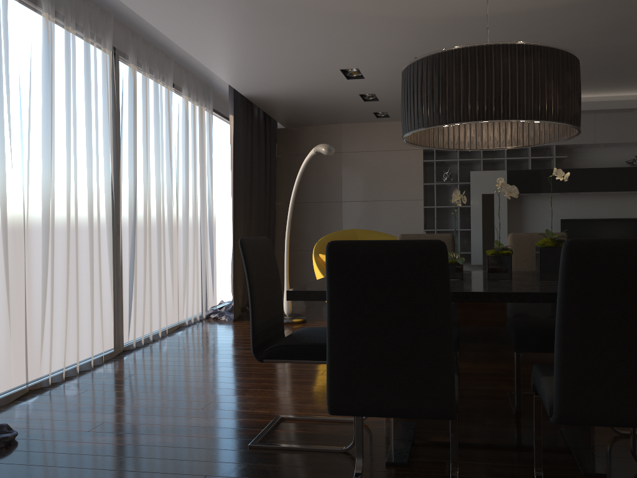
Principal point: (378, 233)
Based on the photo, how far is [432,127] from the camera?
2.25 metres

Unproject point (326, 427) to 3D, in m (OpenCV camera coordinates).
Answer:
(-0.26, 0.98, 2.76)

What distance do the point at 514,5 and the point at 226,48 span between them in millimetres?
2322

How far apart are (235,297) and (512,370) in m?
4.26

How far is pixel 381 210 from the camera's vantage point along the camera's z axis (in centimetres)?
768

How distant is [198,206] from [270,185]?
173 centimetres

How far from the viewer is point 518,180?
7393 millimetres

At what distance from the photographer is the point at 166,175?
525cm

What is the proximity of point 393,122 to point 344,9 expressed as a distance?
3937 millimetres

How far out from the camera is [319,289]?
7.12 ft

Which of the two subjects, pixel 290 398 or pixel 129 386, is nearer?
pixel 290 398

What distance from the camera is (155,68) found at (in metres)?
5.00

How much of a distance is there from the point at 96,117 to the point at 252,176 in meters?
2.88

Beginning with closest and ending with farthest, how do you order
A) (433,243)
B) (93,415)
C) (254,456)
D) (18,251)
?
(433,243) → (254,456) → (93,415) → (18,251)

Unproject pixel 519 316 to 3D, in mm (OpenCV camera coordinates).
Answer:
(633, 374, 2467)

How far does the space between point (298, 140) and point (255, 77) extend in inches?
102

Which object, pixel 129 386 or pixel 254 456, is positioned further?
pixel 129 386

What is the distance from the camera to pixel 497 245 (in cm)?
256

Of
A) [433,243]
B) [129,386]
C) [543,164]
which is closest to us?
[433,243]

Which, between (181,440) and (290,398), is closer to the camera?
(181,440)

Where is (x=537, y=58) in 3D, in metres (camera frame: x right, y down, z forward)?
(0.62, -0.69, 2.14)

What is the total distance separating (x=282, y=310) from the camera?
285 cm

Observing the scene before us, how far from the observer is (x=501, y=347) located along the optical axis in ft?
8.14
